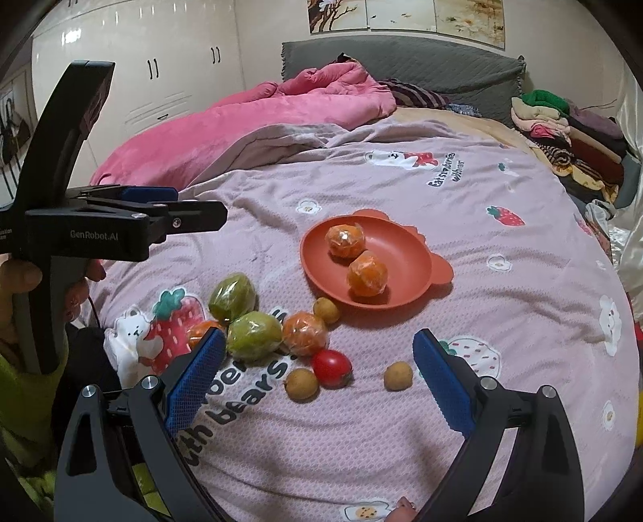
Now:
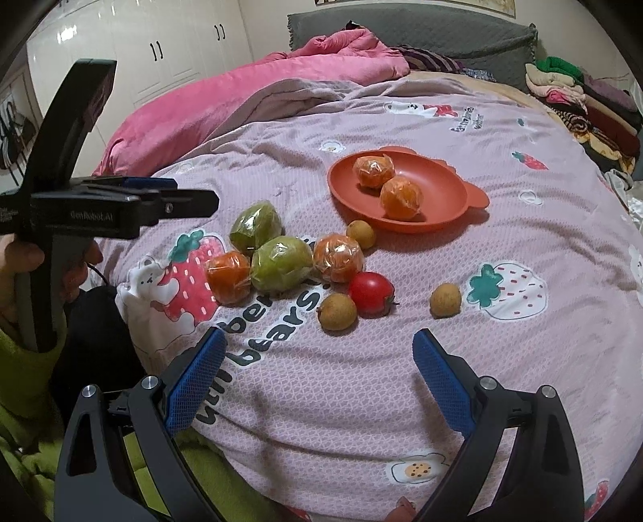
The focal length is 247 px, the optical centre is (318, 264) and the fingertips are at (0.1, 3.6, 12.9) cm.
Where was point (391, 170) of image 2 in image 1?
[361, 242]
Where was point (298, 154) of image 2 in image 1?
[275, 216]
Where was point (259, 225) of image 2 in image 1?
[234, 299]
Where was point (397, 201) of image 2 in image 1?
[361, 281]
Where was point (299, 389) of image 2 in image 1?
[268, 447]
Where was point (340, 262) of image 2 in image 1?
[305, 341]
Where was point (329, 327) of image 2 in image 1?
[294, 397]
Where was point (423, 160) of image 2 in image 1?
[395, 226]
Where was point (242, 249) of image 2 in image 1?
[219, 319]
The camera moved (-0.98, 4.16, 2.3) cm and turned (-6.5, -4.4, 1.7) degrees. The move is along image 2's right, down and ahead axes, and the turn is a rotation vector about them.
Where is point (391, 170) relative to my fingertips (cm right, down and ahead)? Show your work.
Match in image 1: (361, 242)
Lens distortion: too large to triangulate
Depth by eye: about 23.8 cm
Right of the camera: about 7.6 cm
Down from the camera: about -9.8 cm
Offset = (right, down, depth) - fingertips = (7.6, -9.8, 23.8) - (0.1, 3.6, 12.9) = (7.5, -13.4, 10.9) cm
Would the fingertips close on that exact spot? no
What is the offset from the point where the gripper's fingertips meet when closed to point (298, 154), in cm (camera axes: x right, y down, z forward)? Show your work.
Match in image 1: (275, 216)
Lens distortion: too large to triangulate
Depth by eye: about 29.9 cm
Right of the camera: about -2.6 cm
Down from the camera: about -14.4 cm
Offset = (right, down, depth) - fingertips = (-2.6, -14.4, 29.9) - (0.1, 3.6, 12.9) = (-2.7, -18.0, 17.0) cm
Would the fingertips close on that exact spot? no
